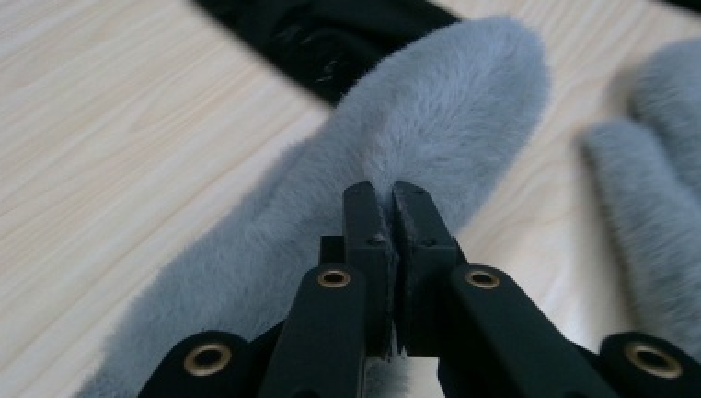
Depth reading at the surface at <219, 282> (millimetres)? 150 millimeters
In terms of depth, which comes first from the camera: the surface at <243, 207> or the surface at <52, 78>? The surface at <243, 207>
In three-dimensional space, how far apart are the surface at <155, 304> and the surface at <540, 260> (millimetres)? 154 millimeters
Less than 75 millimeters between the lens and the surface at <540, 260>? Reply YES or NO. NO
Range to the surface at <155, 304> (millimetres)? 148 millimeters
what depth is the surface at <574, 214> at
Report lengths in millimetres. 181 millimeters
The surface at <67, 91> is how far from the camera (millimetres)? 198 millimeters
